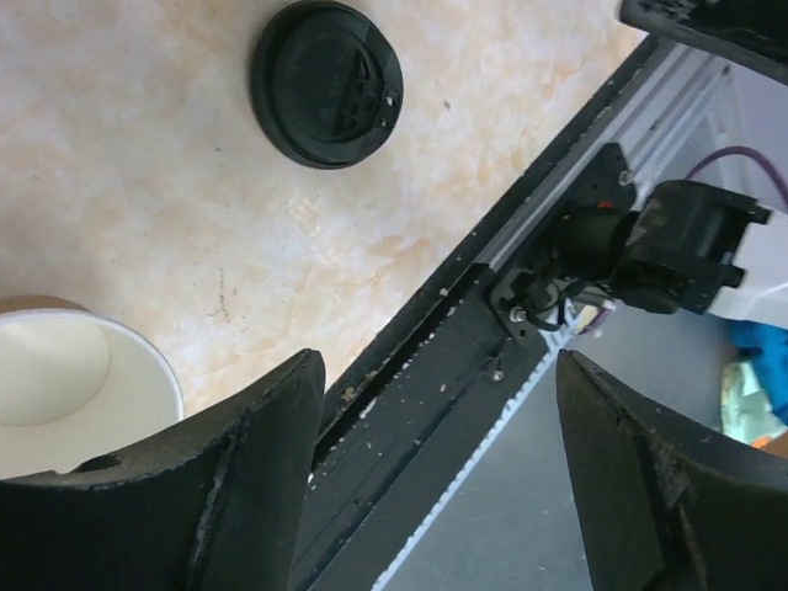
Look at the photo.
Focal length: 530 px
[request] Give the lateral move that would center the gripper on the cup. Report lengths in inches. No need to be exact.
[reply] About 8 inches left.
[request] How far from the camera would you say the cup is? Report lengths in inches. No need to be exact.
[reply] Depth: 10 inches.
